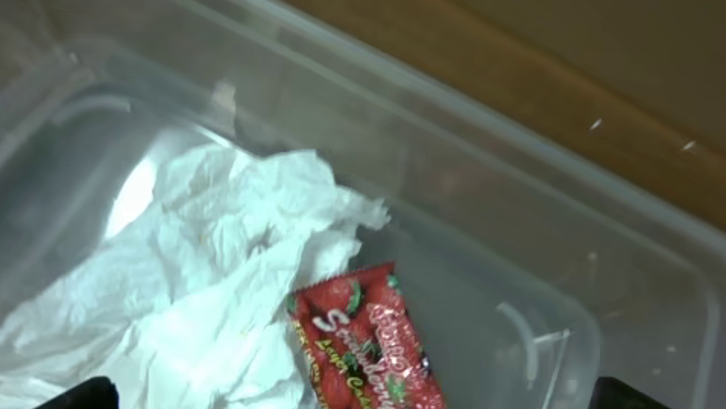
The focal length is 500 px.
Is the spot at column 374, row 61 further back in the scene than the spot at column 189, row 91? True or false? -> False.
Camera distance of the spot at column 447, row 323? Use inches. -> 9.3 inches.
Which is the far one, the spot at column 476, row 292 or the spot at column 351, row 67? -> The spot at column 476, row 292.
